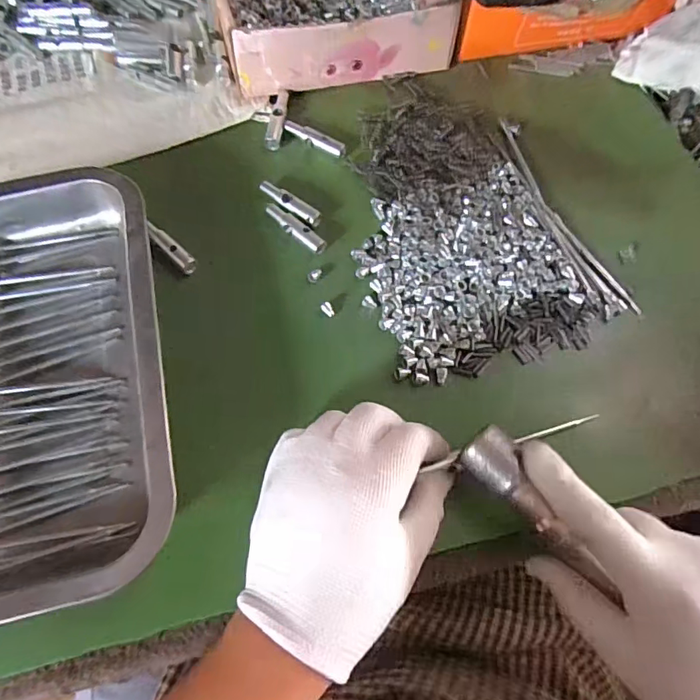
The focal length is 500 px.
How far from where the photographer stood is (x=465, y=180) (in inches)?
14.37

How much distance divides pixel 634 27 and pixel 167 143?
390 millimetres

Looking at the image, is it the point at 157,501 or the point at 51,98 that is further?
the point at 51,98

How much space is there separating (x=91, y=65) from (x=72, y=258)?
193 mm

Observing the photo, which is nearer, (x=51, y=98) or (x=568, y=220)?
(x=568, y=220)

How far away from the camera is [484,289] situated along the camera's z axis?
329mm

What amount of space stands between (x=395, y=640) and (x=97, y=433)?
27.1cm

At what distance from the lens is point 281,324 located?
33.0cm

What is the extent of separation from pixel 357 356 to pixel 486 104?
24.3cm

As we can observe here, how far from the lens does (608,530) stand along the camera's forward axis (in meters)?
0.229

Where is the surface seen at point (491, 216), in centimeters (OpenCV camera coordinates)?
(10.0, -9.5, 35.2)

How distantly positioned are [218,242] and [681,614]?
328 millimetres

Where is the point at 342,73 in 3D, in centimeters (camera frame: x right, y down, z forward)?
(-0.6, -21.8, 39.2)

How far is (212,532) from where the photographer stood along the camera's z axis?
0.278 metres

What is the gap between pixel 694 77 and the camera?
0.373m

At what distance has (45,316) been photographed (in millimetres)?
327

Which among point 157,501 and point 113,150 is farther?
point 113,150

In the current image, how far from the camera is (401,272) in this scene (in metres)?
0.336

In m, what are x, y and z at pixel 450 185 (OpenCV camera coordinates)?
(0.073, -0.120, 0.363)

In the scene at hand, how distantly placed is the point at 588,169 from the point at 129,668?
17.35 inches

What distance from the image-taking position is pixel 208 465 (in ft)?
0.955

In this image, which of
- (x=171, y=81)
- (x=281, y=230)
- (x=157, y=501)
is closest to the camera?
(x=157, y=501)

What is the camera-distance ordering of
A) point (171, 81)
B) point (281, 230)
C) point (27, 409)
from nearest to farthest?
point (27, 409) < point (281, 230) < point (171, 81)
